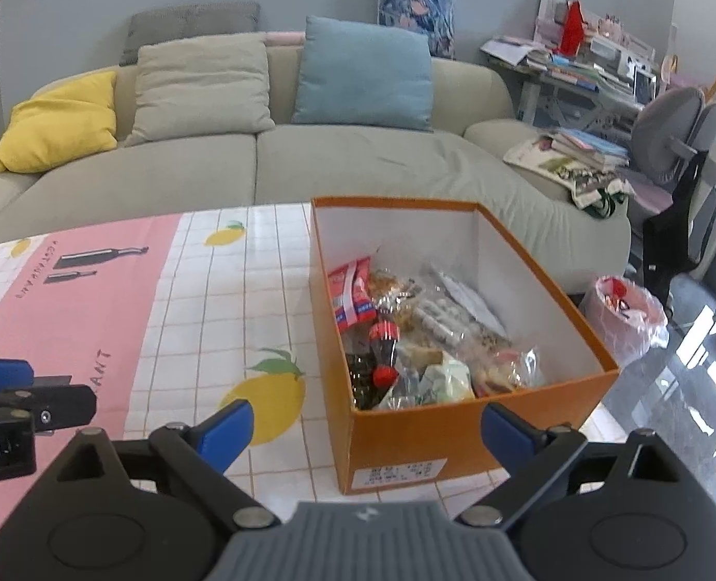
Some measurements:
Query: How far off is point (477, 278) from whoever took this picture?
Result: It's roughly 48 cm from the lens.
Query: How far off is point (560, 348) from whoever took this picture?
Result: The camera is 31 cm from point (560, 348).
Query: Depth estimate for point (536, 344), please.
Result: Around 35 cm.
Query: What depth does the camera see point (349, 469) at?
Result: Estimated at 24 cm.
